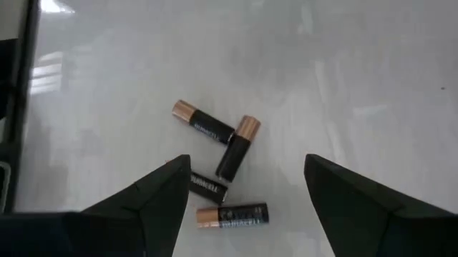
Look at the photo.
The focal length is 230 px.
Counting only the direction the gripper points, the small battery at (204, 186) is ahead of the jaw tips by 3.8 cm.
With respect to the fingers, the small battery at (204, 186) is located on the left.
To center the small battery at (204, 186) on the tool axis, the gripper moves 2.7 cm to the left and 3.8 cm down.
